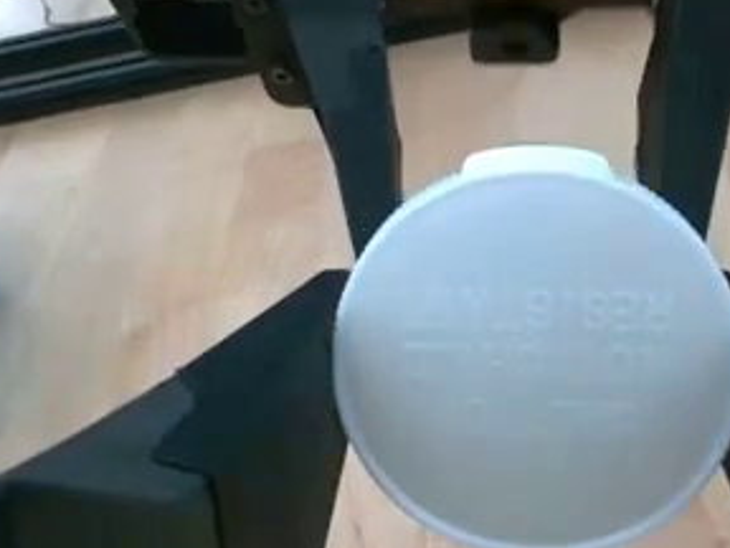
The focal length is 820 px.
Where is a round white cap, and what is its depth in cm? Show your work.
Pixel: (541, 341)
Edge pixels: (392, 213), (686, 507)
Span in pixels = sqrt((686 - 392)^2 + (507 - 213)^2) = 416 px
Physical span: about 4.3 cm
Distance from the camera = focal length * physical span / span in pixels = 820 * 4.3 / 416 = 8.5 cm
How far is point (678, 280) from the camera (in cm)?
8.4
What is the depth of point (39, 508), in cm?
4.0
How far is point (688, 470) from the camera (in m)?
0.09
